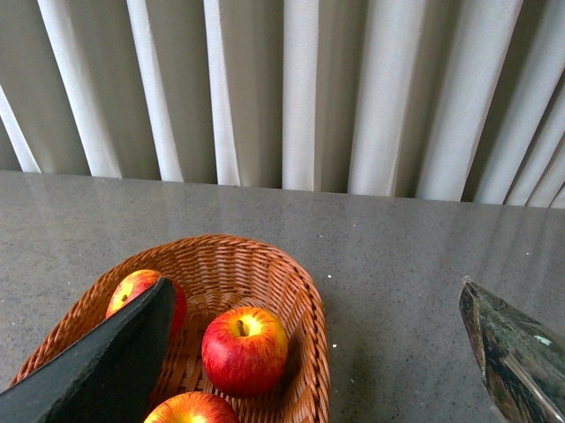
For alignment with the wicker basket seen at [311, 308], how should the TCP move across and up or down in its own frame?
right 19 millimetres / down 169 millimetres

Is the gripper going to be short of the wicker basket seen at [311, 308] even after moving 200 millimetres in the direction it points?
no

